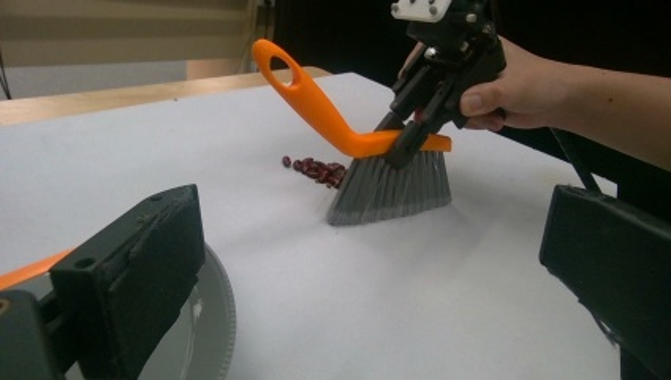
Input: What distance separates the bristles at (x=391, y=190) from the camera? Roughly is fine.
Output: 0.31 m
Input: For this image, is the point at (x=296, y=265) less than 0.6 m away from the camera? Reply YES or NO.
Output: YES
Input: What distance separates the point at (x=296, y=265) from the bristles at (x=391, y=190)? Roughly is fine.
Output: 0.11 m
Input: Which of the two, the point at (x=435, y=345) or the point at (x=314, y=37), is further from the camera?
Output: The point at (x=314, y=37)
